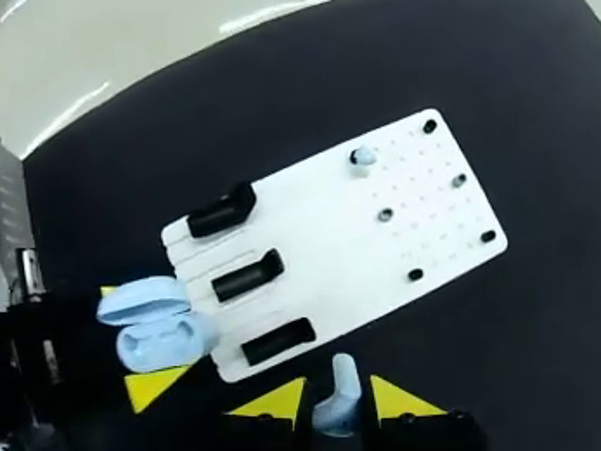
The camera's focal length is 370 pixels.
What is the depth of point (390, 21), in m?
0.363
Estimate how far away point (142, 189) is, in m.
0.327
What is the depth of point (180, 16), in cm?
35.9
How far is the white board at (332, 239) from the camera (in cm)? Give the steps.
Actual size ≈ 15.7 cm
Edge pixels: (297, 164), (371, 321)
Size in the image = √((371 − 297)² + (321 − 164)²) = 174 px
Depth = focal length × actual size / size in the image = 370 × 15.7 / 174 = 33.4 cm
